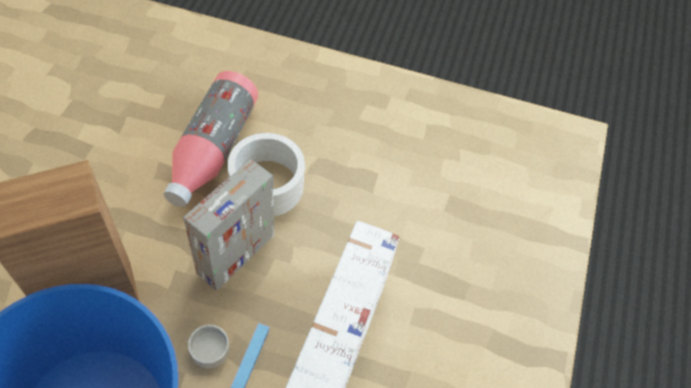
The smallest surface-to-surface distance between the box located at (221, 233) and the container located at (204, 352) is 4.8 cm.
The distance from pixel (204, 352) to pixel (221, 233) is 13.9 cm.
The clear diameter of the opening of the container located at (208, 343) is 3.9 cm.
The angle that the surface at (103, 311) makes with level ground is 78°.
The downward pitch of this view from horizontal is 57°.
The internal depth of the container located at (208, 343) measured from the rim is 1.4 cm.
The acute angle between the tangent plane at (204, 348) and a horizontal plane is 0°.
